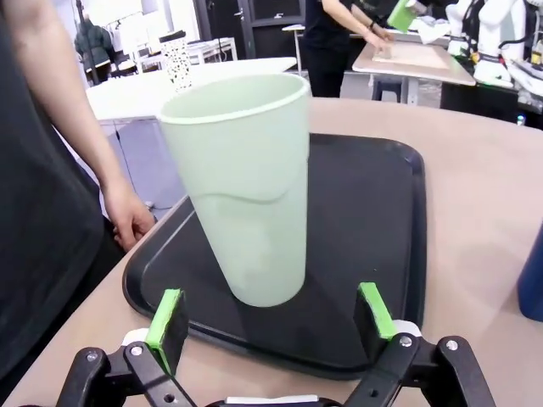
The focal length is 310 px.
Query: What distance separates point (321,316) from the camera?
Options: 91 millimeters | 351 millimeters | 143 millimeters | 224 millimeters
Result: 224 millimeters
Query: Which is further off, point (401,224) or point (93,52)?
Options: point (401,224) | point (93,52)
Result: point (93,52)
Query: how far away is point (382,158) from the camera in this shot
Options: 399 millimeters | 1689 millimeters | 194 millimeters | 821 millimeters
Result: 399 millimeters
